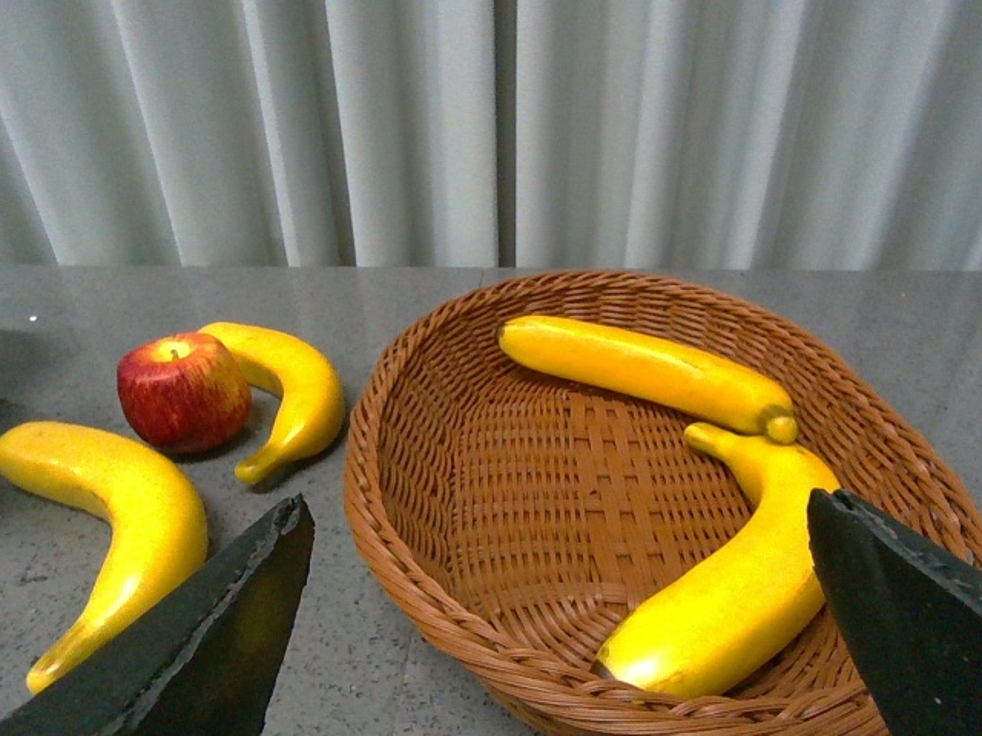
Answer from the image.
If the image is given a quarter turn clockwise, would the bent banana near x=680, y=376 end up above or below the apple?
below
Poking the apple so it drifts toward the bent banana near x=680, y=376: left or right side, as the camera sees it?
left
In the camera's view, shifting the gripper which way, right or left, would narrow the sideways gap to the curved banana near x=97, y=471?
left
